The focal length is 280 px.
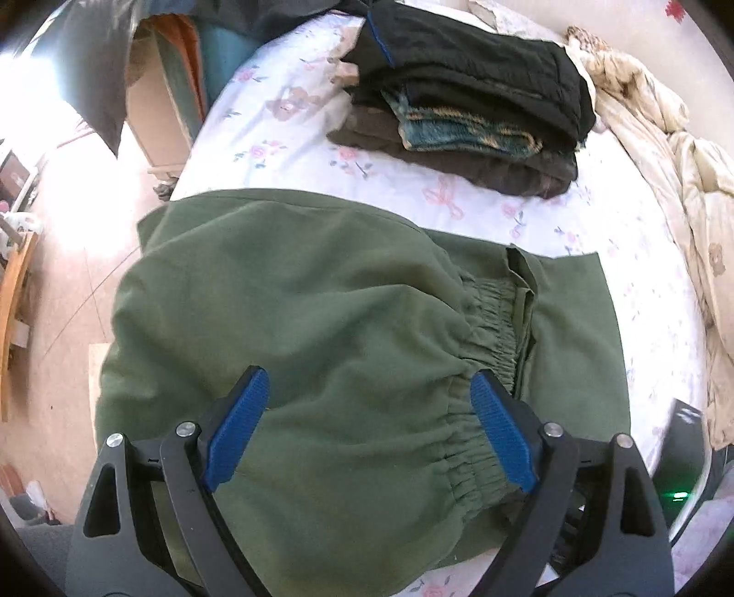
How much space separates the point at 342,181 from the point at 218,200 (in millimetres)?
118

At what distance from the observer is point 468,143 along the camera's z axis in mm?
225

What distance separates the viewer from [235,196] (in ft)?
0.584

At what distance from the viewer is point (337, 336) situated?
15.8 cm

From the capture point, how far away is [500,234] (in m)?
0.261

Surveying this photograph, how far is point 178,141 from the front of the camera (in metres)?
0.500

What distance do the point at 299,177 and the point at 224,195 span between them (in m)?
0.085

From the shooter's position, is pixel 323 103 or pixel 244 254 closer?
pixel 244 254

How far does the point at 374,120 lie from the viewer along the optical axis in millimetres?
232

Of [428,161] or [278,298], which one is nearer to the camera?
[278,298]

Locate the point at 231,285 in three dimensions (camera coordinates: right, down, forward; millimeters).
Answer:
(-76, -8, 146)

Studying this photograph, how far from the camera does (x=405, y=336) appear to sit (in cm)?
16.7

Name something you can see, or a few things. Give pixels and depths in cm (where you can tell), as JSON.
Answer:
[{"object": "cream blanket", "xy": [665, 138]}, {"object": "green light", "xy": [677, 496]}, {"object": "floral sheet", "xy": [285, 120], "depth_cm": 25.8}, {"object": "sunlit floor", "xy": [69, 239]}]

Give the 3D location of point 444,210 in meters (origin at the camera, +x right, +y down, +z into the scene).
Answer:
(0.074, -0.086, 0.255)

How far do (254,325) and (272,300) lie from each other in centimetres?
1.8

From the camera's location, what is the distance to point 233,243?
15.2cm

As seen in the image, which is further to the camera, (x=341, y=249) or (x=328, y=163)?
(x=328, y=163)

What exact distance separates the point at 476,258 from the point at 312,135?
206 mm
